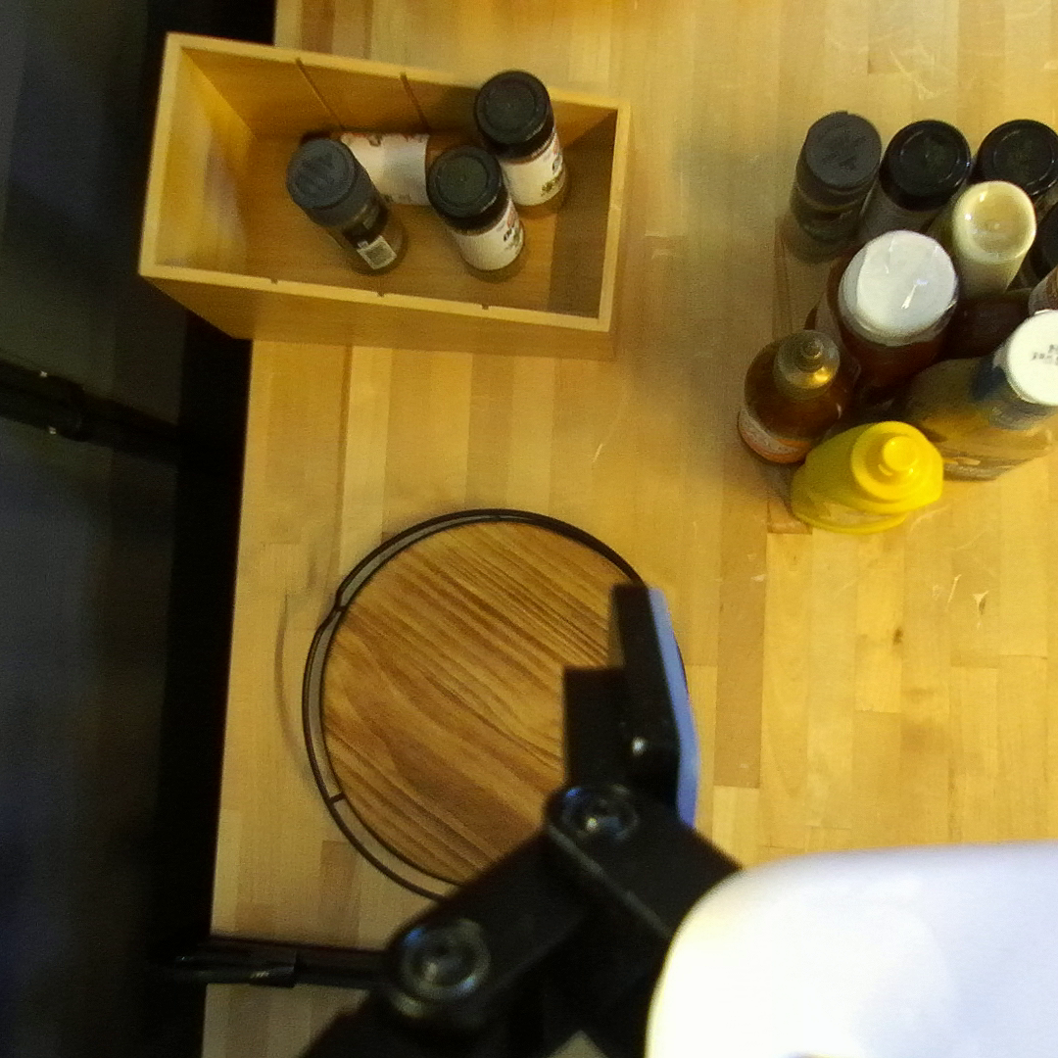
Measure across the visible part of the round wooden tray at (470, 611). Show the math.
True size ≈ 24.1 cm
Opposite edges: (374, 863), (517, 511)
Size in pixels = √((517 - 374)² + (863 - 511)²) = 380 px
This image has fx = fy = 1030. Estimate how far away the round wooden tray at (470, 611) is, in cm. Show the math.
Depth = focal length · true size / size in pixels = 1030 · 24.1 / 380 = 65.3 cm
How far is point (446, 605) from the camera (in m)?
0.657
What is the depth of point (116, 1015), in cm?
83.3
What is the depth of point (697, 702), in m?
0.654
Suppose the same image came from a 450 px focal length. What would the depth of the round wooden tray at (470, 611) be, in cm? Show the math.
Depth = focal length · true size / size in pixels = 450 · 24.1 / 380 = 28.5 cm
